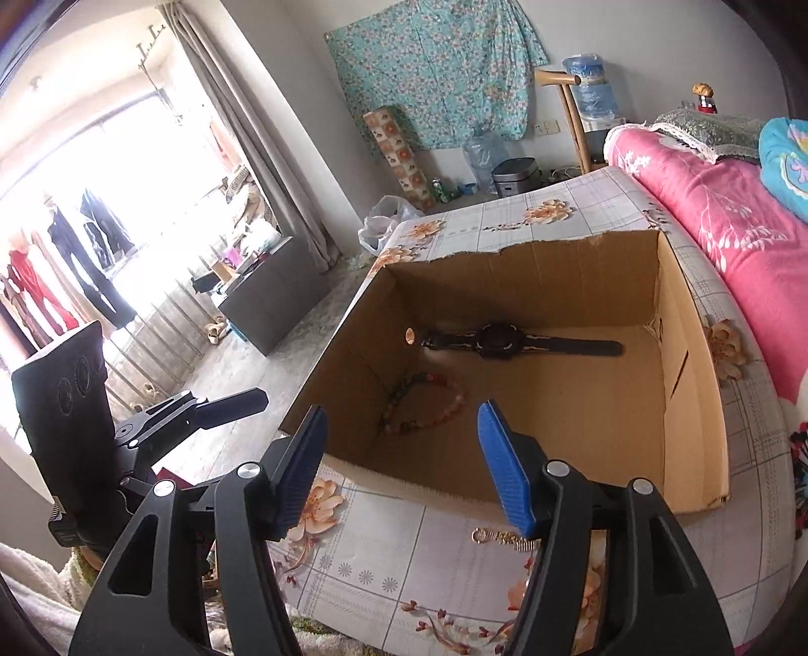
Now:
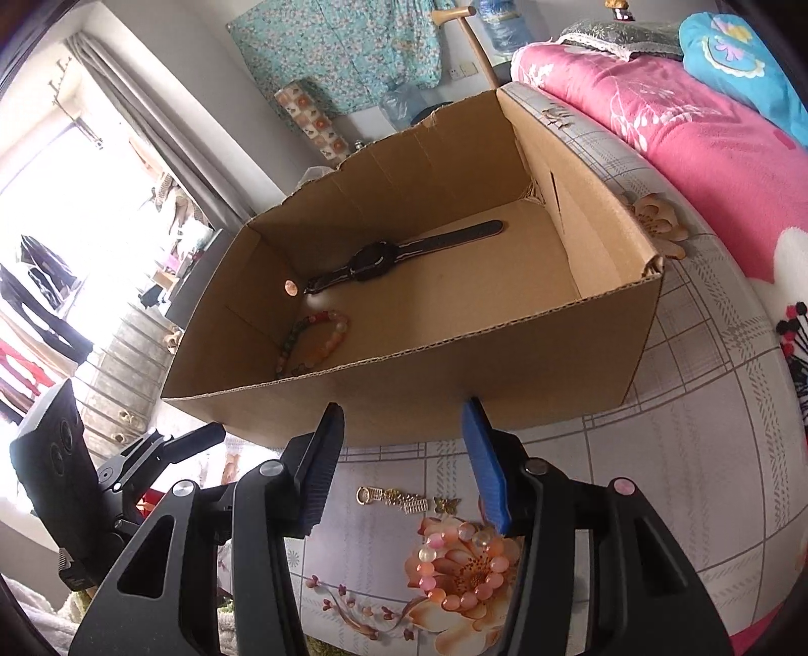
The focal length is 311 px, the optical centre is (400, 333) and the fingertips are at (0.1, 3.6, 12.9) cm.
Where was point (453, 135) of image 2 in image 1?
[608, 257]
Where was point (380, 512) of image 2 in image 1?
[492, 550]
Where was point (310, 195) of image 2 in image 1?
[463, 265]
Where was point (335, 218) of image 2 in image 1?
[473, 287]
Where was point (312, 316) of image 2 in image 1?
[430, 374]
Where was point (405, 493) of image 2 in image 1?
[518, 536]
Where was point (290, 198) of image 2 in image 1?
[440, 258]
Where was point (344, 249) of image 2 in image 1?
[472, 317]
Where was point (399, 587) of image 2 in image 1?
[499, 610]
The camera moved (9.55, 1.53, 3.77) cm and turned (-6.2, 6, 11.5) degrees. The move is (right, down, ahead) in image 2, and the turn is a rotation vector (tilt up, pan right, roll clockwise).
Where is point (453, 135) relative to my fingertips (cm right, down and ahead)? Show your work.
In image 1: (608, 257)
Lens distortion: too large to triangulate
Estimated depth ~ 22.5 cm
Right of the camera ~ 4.6 cm
Down from the camera ~ -17.0 cm
Offset = (right, down, depth) - fingertips = (4.6, -17.0, 22.5) - (0.1, 3.6, 12.9) = (4.5, -20.6, 9.6) cm
If I closed now, would that point be between the fingertips? no
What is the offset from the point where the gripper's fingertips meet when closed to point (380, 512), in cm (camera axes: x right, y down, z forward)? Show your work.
In image 1: (492, 550)
Lens distortion: too large to triangulate
Estimated depth ~ 18.0 cm
Right of the camera ~ -1.3 cm
Down from the camera ~ 11.8 cm
Offset = (right, down, depth) - fingertips = (-1.3, 11.8, 18.0) - (0.1, 3.6, 12.9) = (-1.4, 8.2, 5.1) cm
If I closed now, would that point be between the fingertips? no
